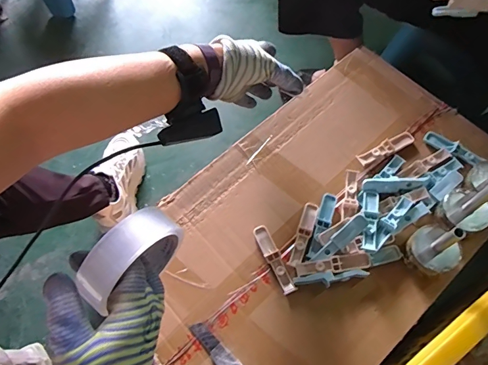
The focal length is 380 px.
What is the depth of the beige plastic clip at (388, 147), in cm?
59.7
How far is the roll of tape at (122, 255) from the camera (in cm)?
34.8
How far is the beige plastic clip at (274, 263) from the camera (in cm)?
53.2
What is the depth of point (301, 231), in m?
0.537
